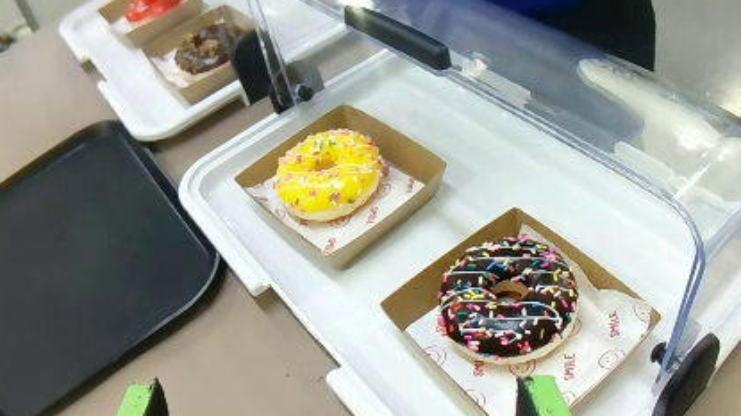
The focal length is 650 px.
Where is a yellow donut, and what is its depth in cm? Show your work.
Location: (329, 175)
Edges: (277, 192), (381, 157)
Span in pixels = √((381 − 277)² + (192 − 157)²) = 110 px
Actual span ≈ 9.2 cm
Distance = focal length × actual span ÷ span in pixels = 650 × 9.2 ÷ 110 = 54.4 cm
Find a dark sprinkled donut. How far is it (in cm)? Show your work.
Location: (507, 297)
Edges: (440, 299), (577, 299)
Span in pixels = 577 − 440 = 137 px
Actual span ≈ 9.3 cm
Distance = focal length × actual span ÷ span in pixels = 650 × 9.3 ÷ 137 = 44.1 cm
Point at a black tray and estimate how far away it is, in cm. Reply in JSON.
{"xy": [79, 257], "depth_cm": 58.7}
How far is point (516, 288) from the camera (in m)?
0.425
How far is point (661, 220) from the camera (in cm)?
47.8
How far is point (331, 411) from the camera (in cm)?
42.6
